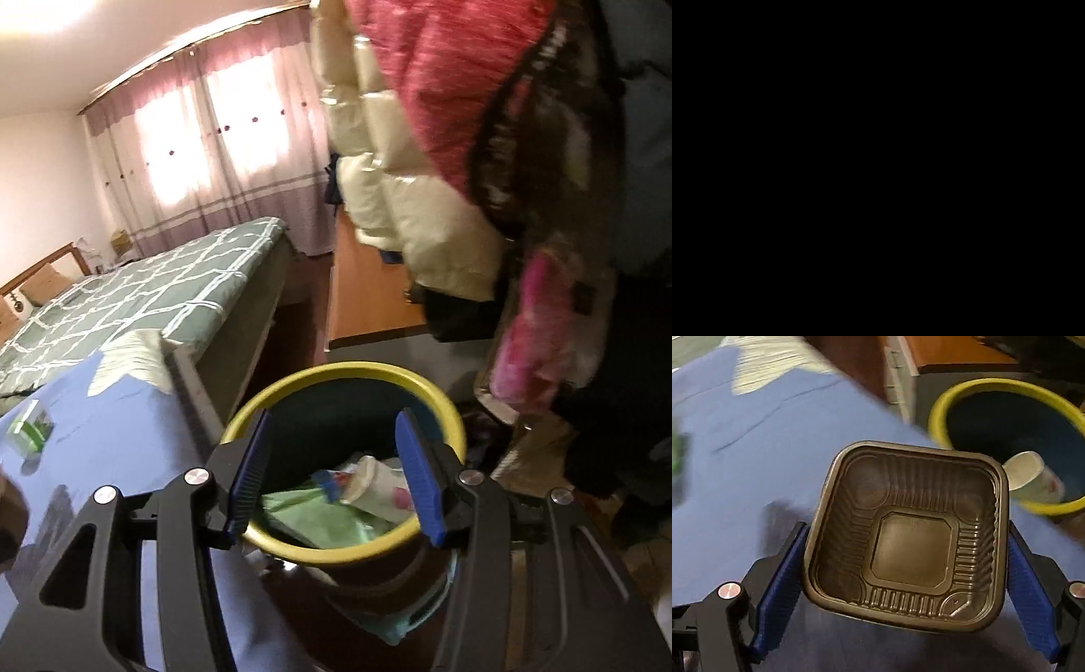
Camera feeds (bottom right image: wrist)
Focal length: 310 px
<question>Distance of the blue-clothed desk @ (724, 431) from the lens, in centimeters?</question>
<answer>26.7 centimeters</answer>
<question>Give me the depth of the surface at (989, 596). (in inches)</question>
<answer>3.7 inches</answer>
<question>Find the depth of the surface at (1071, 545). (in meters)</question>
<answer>0.205 meters</answer>
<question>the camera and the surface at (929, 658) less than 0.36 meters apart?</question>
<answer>Yes</answer>
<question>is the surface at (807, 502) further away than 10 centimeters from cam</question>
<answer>Yes</answer>
